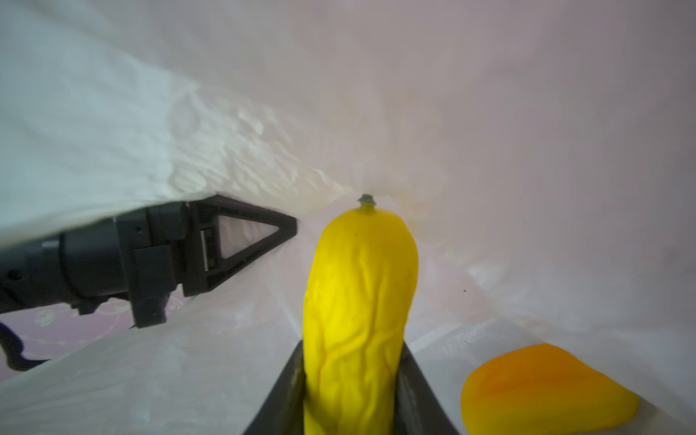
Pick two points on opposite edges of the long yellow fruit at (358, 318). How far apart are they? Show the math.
Real span ≈ 3.0 cm
Endpoints: (303, 309), (405, 326)
Span in the image = sqrt((405 - 303)^2 + (326 - 309)^2) = 103 px
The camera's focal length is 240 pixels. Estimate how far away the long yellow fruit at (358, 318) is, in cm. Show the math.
Depth = focal length * real span / span in the image = 240 * 3.0 / 103 = 7.0 cm
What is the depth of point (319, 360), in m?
0.065
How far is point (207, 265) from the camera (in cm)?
17.0
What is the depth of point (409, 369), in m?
0.074
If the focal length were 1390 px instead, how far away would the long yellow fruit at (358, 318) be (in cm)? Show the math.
Depth = focal length * real span / span in the image = 1390 * 3.0 / 103 = 40.5 cm
